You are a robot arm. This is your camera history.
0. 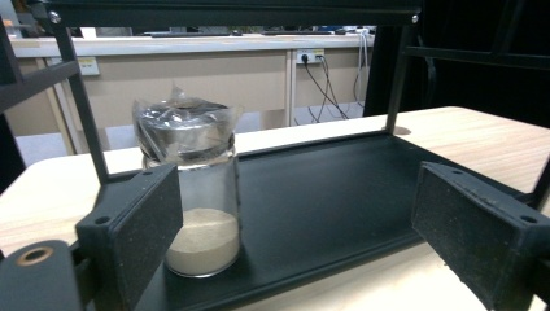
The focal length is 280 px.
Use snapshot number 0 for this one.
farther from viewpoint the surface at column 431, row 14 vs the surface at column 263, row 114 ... The surface at column 263, row 114.
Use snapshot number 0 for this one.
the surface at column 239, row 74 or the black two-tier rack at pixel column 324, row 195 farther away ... The surface at column 239, row 74.
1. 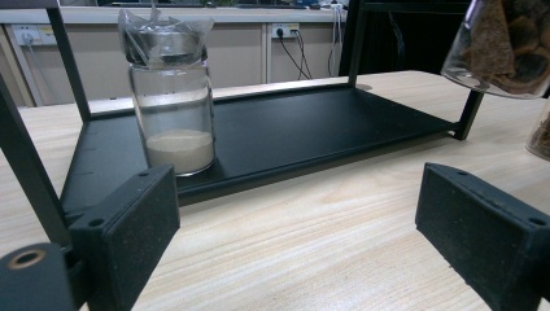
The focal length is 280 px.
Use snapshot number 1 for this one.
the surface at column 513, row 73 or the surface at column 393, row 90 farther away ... The surface at column 393, row 90.
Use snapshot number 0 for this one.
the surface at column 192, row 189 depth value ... 159 mm.
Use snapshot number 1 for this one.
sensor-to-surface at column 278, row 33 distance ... 1642 mm.
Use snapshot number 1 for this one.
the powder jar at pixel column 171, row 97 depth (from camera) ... 193 mm.
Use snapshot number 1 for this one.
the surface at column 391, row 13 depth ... 1371 mm.
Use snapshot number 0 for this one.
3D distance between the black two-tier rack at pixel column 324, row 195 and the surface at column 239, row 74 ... 1393 mm.
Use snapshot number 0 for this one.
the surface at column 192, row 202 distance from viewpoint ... 162 mm.
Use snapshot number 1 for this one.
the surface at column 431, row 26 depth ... 1278 mm.
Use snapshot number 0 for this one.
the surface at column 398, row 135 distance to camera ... 468 mm.
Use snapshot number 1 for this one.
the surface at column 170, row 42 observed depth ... 178 mm.
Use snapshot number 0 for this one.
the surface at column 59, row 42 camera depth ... 238 mm.
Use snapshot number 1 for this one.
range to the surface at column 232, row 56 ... 1612 mm.
